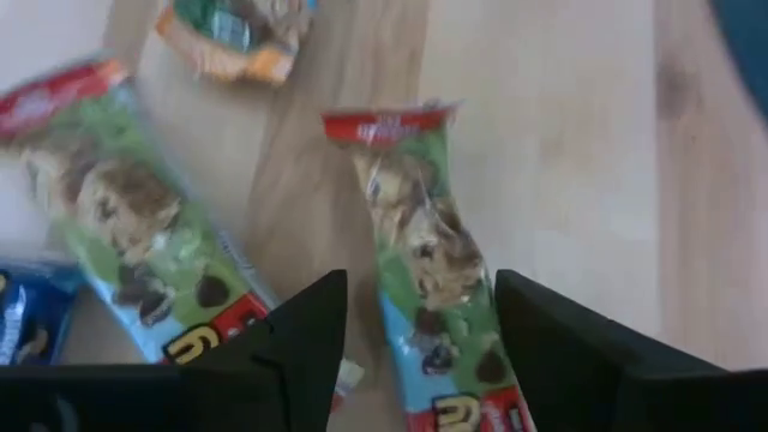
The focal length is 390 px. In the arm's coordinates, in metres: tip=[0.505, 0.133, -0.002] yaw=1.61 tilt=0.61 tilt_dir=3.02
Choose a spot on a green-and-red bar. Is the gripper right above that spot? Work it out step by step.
Green-and-red bar: at (420, 240)
Going straight down, the gripper lands at: (422, 285)
Error right in the picture ≈ -0.003 m
Error up in the picture ≈ 0.011 m
Picture right, in the arm's axes = (cos(yaw), sin(yaw)) = (cos(1.61), sin(1.61)) = (-0.039, 0.999)
Picture up, in the arm's axes = (-sin(yaw), cos(yaw)) = (-0.999, -0.039)
Move = error right × picture right + error up × picture up = -0.003 × (-0.039, 0.999) + 0.011 × (-0.999, -0.039) = (-0.011, -0.003) m
Target = tip + move = (0.505, 0.133) + (-0.011, -0.003) = (0.494, 0.130) m
Distance to move = √((-0.011)² + (-0.003)²) = 0.011 m
Lined up (within 0.02 m)? 0.011 < 0.02, so yes
